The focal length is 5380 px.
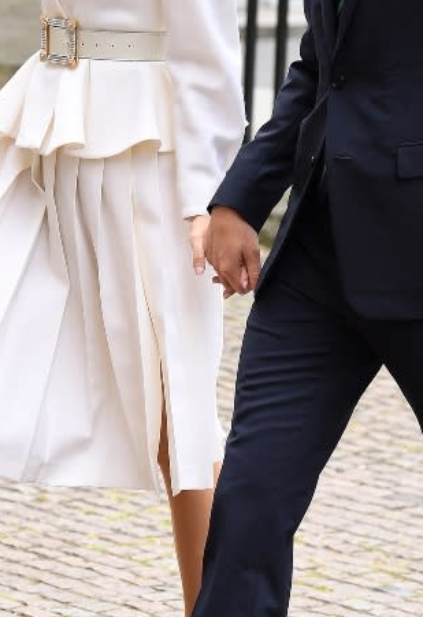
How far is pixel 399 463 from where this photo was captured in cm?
1382

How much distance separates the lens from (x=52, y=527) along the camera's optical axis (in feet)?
40.7

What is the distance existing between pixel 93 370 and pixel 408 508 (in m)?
4.14

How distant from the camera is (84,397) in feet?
28.9

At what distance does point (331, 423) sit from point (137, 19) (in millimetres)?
928

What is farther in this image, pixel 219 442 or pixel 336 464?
pixel 336 464

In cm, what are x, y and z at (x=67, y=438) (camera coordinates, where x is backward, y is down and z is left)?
(-876, 21, 23)

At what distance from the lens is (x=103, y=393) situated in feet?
29.0

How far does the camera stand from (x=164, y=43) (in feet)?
28.5

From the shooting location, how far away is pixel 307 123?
8.08 metres

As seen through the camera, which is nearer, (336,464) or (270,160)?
(270,160)

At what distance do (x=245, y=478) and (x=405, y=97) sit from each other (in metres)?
0.62

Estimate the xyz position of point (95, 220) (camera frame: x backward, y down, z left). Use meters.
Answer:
(-8.73, -0.14, 0.19)

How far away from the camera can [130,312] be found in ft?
28.7

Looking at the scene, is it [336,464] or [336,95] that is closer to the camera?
[336,95]

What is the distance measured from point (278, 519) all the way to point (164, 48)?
3.53 ft

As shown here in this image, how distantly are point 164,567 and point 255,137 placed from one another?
12.0ft

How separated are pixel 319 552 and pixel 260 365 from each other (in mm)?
4004

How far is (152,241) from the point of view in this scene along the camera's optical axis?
8.72 meters

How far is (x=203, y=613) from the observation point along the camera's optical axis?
7.94 metres

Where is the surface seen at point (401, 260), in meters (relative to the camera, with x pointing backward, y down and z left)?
(-7.85, -0.07, -0.28)
